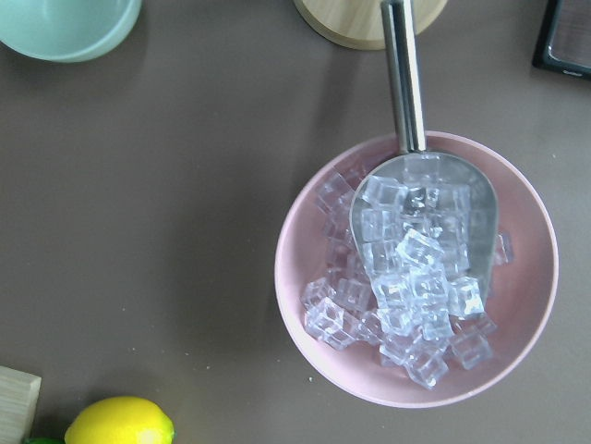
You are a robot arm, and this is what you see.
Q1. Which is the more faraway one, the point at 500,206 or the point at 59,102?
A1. the point at 59,102

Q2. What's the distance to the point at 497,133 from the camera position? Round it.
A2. about 39 cm

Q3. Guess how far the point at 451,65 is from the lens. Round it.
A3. about 39 cm

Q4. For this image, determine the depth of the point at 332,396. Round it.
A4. about 41 cm

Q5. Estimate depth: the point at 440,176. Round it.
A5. about 30 cm

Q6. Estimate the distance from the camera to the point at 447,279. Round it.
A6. about 31 cm

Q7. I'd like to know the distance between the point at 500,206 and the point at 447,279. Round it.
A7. about 8 cm

